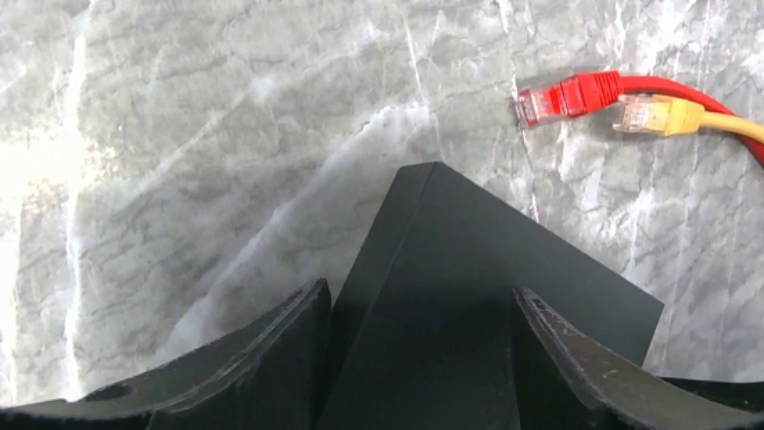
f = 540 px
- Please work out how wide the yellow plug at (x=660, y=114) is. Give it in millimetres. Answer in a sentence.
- Side to side, the width of the yellow plug at (x=660, y=114) is about 13 mm.
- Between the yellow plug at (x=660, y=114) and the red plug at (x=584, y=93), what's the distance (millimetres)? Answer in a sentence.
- In the real scene, the yellow plug at (x=660, y=114) and the red plug at (x=584, y=93) are separated by 30 mm, point to point.
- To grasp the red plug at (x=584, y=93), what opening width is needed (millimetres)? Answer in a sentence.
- From the image, the width of the red plug at (x=584, y=93) is estimated at 13 mm.
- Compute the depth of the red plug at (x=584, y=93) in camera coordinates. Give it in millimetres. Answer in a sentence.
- The distance from the camera to the red plug at (x=584, y=93) is 184 mm.
